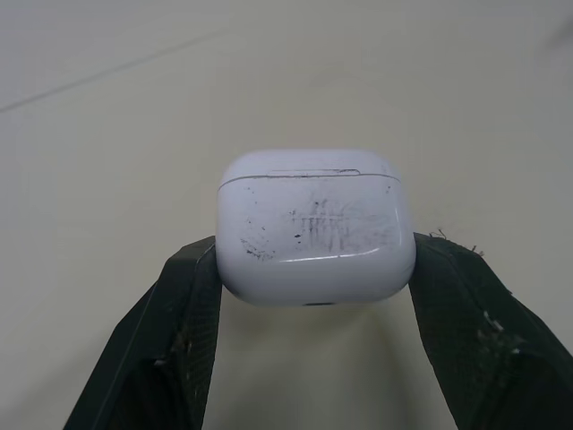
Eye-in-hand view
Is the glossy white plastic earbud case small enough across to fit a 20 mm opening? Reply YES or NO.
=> NO
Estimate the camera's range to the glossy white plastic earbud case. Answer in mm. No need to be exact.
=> approximately 84 mm
